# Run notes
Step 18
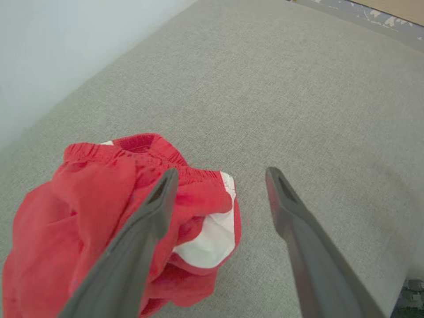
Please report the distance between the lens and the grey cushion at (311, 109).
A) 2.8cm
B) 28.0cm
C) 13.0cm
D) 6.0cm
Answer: B
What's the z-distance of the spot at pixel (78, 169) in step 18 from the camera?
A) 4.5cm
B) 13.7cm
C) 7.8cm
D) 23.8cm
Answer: B
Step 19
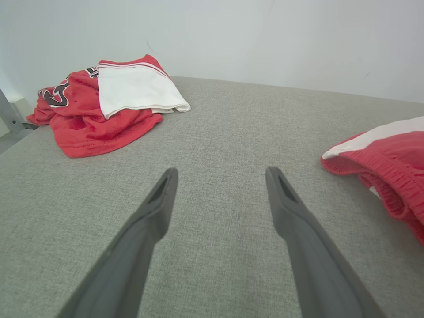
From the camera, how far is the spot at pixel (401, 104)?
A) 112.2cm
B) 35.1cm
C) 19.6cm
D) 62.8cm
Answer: B
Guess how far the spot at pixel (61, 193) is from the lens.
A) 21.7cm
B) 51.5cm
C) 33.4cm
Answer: A
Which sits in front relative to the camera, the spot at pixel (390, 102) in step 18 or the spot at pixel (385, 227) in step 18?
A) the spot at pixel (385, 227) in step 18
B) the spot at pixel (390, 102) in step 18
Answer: A
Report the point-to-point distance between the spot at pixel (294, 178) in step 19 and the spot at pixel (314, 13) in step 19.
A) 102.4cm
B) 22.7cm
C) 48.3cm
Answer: C
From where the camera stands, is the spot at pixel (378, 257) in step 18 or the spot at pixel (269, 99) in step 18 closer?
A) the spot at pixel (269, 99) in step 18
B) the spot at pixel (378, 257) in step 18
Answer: B
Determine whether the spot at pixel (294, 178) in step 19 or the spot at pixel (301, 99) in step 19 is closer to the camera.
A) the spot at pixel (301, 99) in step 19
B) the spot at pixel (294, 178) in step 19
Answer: B
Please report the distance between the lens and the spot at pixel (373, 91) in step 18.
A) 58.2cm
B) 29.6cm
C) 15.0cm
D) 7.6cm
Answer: B
